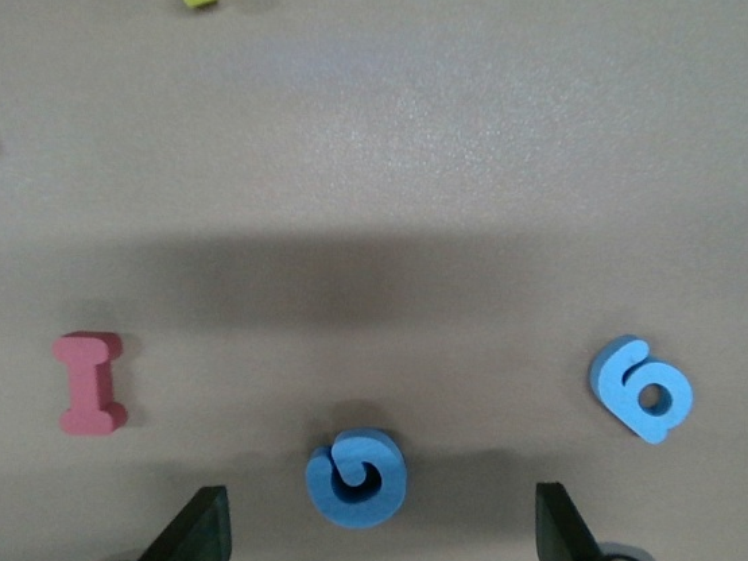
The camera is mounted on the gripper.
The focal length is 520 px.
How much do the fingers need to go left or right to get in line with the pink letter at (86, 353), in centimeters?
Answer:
9.0 cm left
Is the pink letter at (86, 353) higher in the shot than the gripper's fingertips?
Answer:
yes
